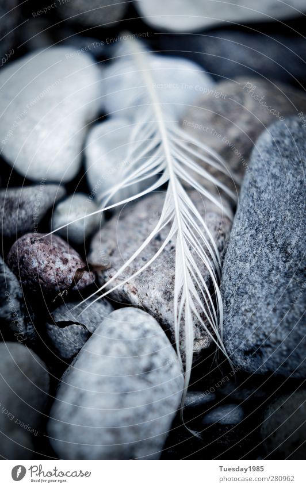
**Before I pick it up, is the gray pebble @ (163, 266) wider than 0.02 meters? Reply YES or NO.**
YES

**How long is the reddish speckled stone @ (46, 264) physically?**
0.025 meters end to end.

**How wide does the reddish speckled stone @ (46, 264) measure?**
Around 0.017 meters across.

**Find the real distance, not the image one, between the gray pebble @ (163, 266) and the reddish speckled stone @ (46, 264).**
My estimate is 0.033 meters.

